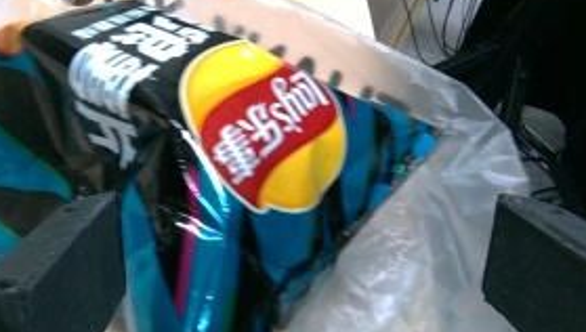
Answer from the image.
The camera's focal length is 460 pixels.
From the viewpoint of this photo, the chip bag at pixel (135, 146) is 124 millimeters away.
From the viewpoint of this photo, the surface at (143, 83) is 120 millimeters away.
From the viewpoint of this photo, the surface at (198, 156) is 114 millimeters away.
From the viewpoint of this photo, the surface at (208, 194) is 112 millimeters away.
